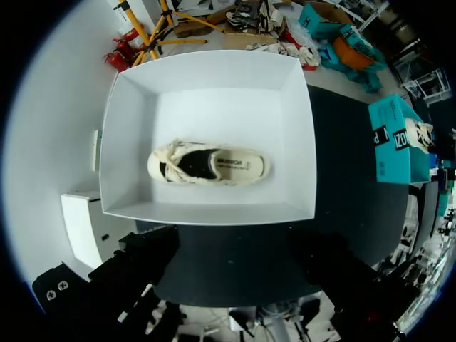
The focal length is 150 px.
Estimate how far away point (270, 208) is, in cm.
29.4
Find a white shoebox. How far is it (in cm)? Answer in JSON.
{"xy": [244, 99], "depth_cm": 34.3}
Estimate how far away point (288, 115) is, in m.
0.305
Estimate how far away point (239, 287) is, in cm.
34.7
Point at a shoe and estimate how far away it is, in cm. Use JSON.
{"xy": [181, 162], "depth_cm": 28.0}
